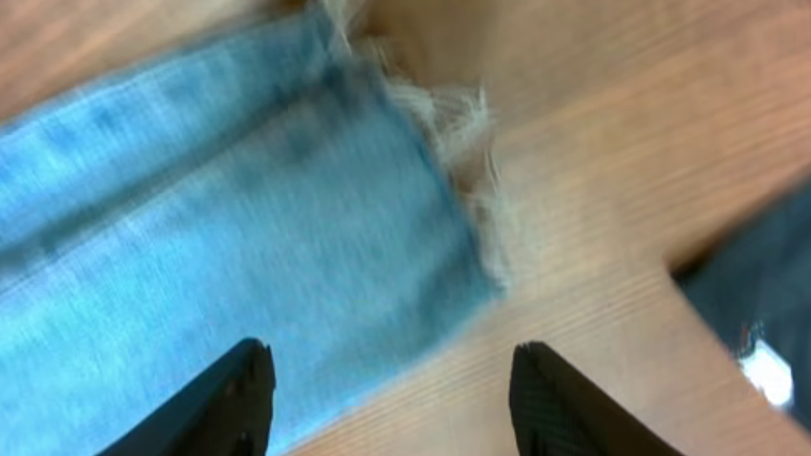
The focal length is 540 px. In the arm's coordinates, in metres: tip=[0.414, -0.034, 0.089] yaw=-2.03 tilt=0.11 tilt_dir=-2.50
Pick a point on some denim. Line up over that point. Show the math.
Denim: pixel (212, 205)
Spot straight below the gripper: (363, 146)
Gap right in the picture ≈ -0.052 m
Gap up in the picture ≈ -0.020 m
Picture right, in the arm's axes = (cos(yaw), sin(yaw)) = (cos(-2.03), sin(-2.03)) = (-0.443, -0.896)
Picture up, in the arm's axes = (-sin(yaw), cos(yaw)) = (0.896, -0.443)
Move = gap right × picture right + gap up × picture up = -0.052 × (-0.443, -0.896) + (-0.020) × (0.896, -0.443) = (0.005, 0.055) m
New position = tip + move = (0.414, -0.034) + (0.005, 0.055) = (0.419, 0.021) m
Length of the move = √(0.005² + 0.055²) = 0.055 m
Lined up to begin with (within 0.02 m)? 0.055 ≥ 0.02, so no
